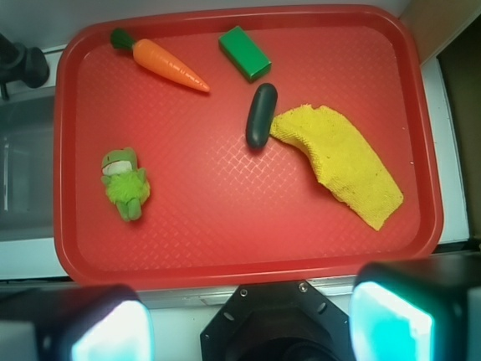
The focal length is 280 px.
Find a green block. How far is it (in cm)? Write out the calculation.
Location: (244, 52)
Edge pixels: (233, 63), (256, 44)
Apparent size = √((256 - 233)² + (63 - 44)²) = 30 px
Physical size ≈ 3.3 cm
Distance from the camera = focal length × physical size / apparent size = 280 × 3.3 / 30 = 30.8 cm
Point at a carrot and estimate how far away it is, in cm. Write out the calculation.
Location: (167, 62)
Edge pixels: (153, 72), (166, 51)
Apparent size = √((166 - 153)² + (72 - 51)²) = 25 px
Physical size ≈ 2.7 cm
Distance from the camera = focal length × physical size / apparent size = 280 × 2.7 / 25 = 30.2 cm
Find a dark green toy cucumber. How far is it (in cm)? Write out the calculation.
Location: (261, 115)
Edge pixels: (253, 150), (268, 83)
Apparent size = √((268 - 253)² + (150 - 83)²) = 69 px
Physical size ≈ 7.0 cm
Distance from the camera = focal length × physical size / apparent size = 280 × 7.0 / 69 = 28.4 cm
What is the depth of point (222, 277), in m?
0.27
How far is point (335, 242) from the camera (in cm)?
28.3
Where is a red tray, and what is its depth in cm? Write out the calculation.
Location: (251, 268)
Edge pixels: (55, 159), (430, 132)
Apparent size = √((430 - 55)² + (159 - 132)²) = 376 px
Physical size ≈ 40.2 cm
Distance from the camera = focal length × physical size / apparent size = 280 × 40.2 / 376 = 29.9 cm
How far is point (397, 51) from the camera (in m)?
0.30
